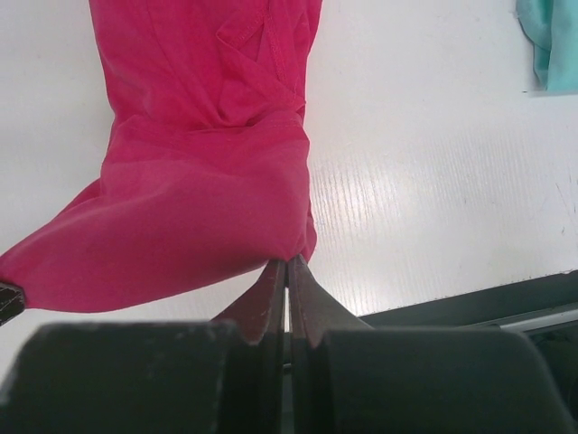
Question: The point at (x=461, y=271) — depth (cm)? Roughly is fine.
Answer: About 34 centimetres.

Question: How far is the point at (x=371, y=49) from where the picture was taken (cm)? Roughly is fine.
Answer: About 34 centimetres.

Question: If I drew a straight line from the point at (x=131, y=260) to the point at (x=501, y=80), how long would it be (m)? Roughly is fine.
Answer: About 0.37 metres.

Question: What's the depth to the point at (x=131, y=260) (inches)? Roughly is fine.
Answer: About 6 inches.

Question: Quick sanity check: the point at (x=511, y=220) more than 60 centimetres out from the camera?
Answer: No.

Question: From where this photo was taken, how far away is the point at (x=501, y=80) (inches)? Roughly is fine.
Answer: About 13 inches.

